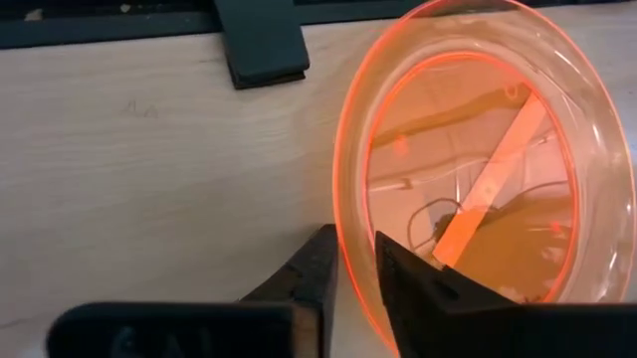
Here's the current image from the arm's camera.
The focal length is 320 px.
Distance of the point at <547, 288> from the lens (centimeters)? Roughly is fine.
Measured from the camera, the point at <547, 288> is 15 cm away.
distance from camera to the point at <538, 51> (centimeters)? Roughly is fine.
The estimated depth of the point at <538, 51> from the camera is 15 cm.
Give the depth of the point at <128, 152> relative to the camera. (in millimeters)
The point at <128, 152> sits 96 mm from the camera.
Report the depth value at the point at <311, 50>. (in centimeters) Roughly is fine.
The estimated depth of the point at <311, 50> from the camera is 11 cm.
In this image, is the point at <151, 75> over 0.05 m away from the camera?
Yep
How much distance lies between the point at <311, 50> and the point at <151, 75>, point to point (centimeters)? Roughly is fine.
The direct distance between the point at <311, 50> and the point at <151, 75> works out to 5 cm.
